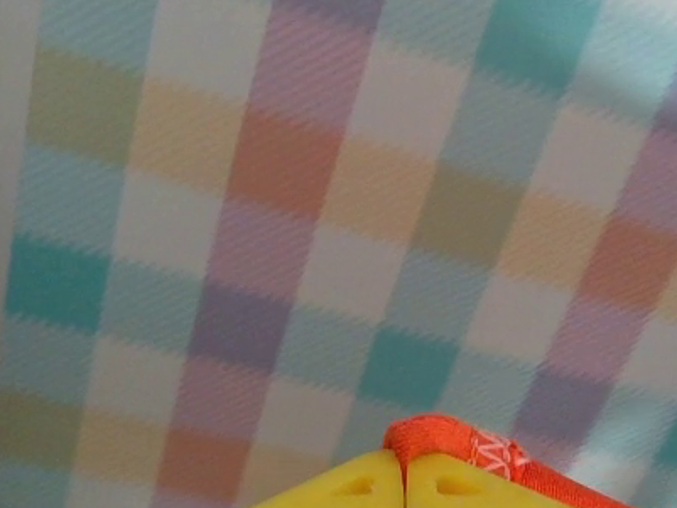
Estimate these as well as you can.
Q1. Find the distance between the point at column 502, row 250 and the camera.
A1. Maybe 24.7 inches.

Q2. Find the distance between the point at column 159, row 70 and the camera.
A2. Maybe 22.4 inches.

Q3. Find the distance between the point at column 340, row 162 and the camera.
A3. Maybe 23.5 inches.

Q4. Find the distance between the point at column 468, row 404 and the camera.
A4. Maybe 27.5 inches.

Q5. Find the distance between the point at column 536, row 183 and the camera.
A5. Maybe 23.6 inches.

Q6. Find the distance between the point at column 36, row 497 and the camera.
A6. Maybe 29.6 inches.

